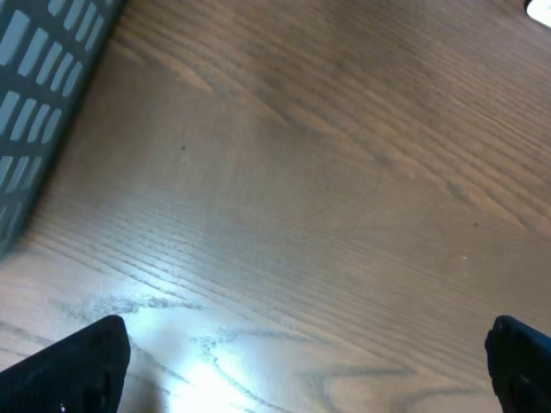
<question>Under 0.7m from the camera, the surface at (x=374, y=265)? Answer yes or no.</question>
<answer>yes</answer>
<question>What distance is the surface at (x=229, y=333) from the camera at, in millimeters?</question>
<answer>~350mm</answer>
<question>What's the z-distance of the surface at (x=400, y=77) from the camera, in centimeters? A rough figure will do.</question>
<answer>~35cm</answer>
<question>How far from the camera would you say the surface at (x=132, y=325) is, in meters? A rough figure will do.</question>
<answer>~0.34m</answer>
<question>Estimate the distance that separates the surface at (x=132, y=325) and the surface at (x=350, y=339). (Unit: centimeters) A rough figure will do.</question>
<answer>~20cm</answer>
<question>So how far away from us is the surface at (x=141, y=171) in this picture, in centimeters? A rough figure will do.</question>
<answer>~33cm</answer>
